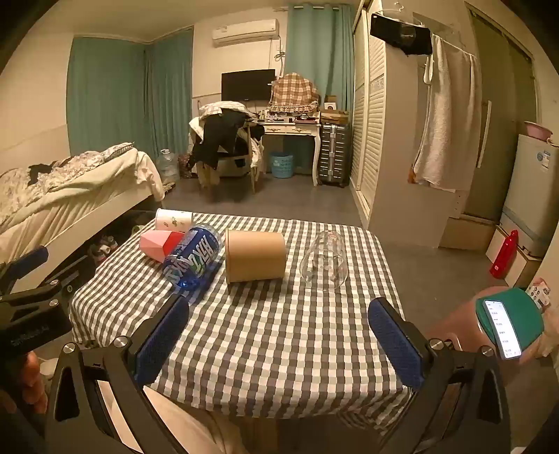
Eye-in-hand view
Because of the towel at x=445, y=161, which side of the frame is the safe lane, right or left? left
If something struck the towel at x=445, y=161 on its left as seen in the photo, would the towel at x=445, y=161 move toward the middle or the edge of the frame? the edge
